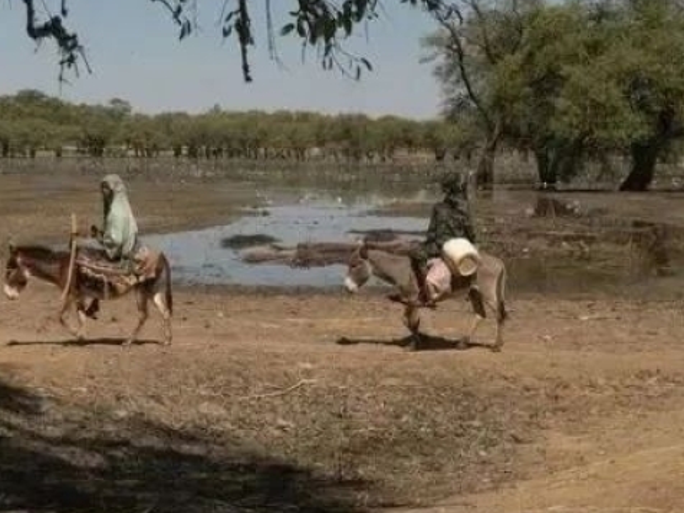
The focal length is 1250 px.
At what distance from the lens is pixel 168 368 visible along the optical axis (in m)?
12.7

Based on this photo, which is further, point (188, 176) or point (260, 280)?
point (188, 176)

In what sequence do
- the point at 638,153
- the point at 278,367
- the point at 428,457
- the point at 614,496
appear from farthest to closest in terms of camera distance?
the point at 638,153
the point at 278,367
the point at 428,457
the point at 614,496

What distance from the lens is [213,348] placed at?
547 inches

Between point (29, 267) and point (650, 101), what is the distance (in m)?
51.1

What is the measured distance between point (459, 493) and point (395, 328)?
24.2 ft

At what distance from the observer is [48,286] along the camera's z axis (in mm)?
19744

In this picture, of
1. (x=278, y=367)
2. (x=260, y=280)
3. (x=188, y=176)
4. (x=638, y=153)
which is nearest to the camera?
(x=278, y=367)

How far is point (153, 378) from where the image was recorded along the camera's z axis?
1234cm

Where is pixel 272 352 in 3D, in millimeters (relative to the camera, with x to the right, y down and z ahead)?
(-773, 1068, 13792)

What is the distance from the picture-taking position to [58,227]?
3278 centimetres

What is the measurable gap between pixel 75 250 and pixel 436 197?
43202 mm

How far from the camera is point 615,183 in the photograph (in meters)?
67.6

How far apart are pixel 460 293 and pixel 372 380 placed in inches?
82.4

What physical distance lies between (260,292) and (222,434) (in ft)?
31.5

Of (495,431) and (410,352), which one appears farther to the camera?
(410,352)

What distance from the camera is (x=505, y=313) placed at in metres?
14.5

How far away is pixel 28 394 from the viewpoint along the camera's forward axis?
1137 cm

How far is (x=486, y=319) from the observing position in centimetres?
1743

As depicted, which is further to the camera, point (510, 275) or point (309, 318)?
point (510, 275)

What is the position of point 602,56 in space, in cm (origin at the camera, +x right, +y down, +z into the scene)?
(1267, -970, 6080)

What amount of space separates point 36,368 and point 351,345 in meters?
4.03

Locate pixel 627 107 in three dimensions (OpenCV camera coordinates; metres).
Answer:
(13.36, -7.00, 58.57)
